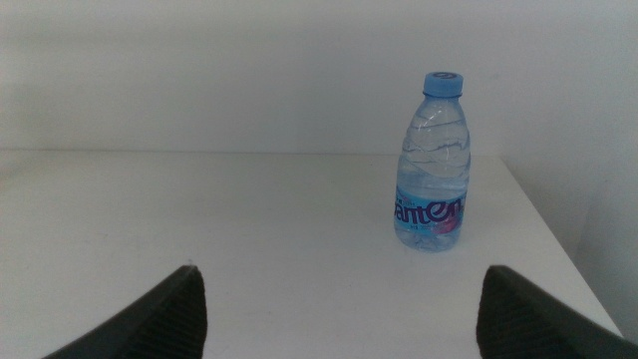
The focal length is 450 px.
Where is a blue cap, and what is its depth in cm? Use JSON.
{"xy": [444, 83], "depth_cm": 37.8}
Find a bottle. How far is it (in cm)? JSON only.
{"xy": [433, 171], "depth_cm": 40.6}
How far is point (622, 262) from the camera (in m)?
0.565
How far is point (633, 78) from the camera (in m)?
0.559
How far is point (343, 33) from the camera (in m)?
0.571
